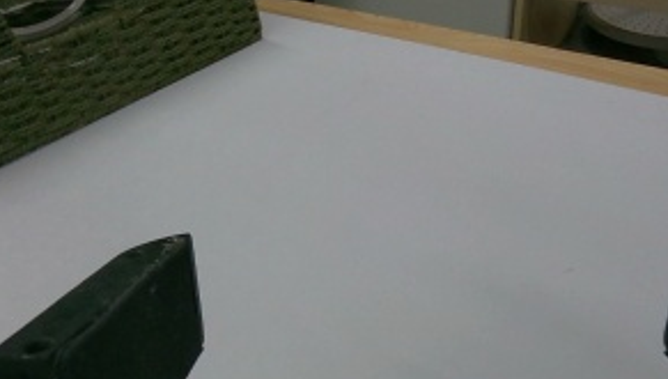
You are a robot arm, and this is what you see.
The range from the camera to point (439,347) is 9.2 in.
Comparing the basket seen at (40,72) with point (198,37), the object at greater depth is point (198,37).
The range from the camera to point (547,109) is 15.2 in.
A string stretched from the basket seen at (40,72) to point (558,99) would measure 16.3 in.
Ranking point (519,263) and point (189,336) by depth, the farther comes out as point (519,263).
